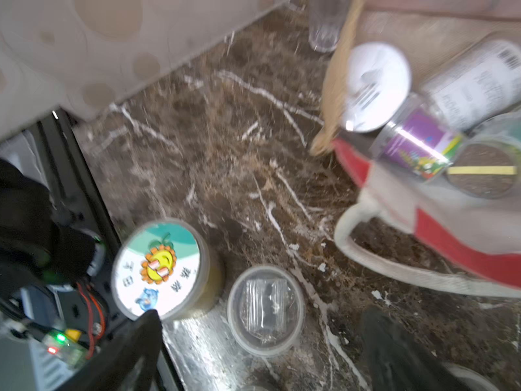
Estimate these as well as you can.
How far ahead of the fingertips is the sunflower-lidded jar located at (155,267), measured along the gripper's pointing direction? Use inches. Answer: 3.2 in.
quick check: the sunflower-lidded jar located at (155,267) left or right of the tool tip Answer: Left.
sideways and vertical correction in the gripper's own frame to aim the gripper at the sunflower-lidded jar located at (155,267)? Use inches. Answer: Left 3.7 in, down 2.0 in.
